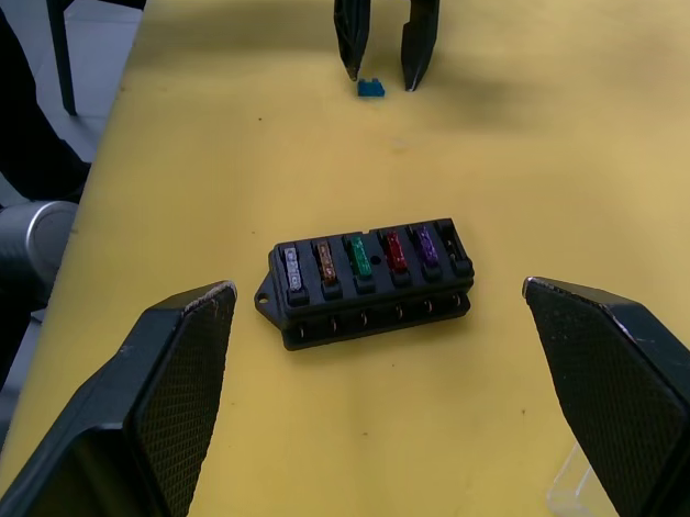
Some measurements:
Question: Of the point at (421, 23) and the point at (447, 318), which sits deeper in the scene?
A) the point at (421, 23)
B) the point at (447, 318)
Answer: A

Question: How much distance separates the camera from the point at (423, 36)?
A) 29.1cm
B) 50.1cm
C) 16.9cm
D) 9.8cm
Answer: A

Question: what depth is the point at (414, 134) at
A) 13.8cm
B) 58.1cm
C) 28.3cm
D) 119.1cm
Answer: C

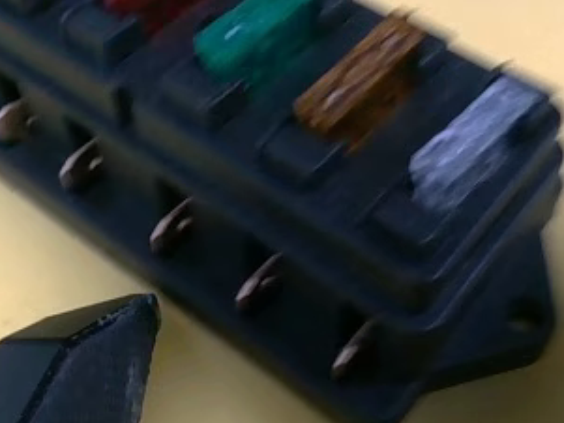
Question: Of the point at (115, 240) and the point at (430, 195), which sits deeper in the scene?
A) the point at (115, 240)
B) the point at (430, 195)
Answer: A

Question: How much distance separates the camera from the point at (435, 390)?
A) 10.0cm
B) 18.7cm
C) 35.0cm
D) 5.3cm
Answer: A

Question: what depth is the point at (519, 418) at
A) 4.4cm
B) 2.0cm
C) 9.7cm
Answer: C

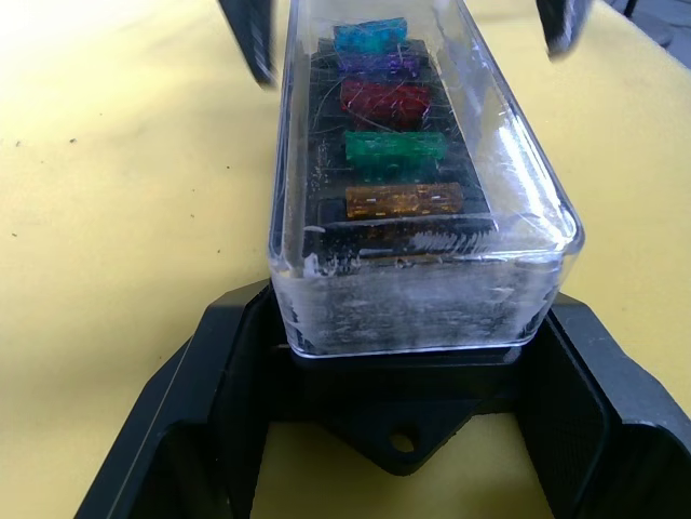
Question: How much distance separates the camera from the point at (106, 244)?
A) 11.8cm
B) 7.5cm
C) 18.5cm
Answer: A

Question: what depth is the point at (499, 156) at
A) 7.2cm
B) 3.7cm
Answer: A

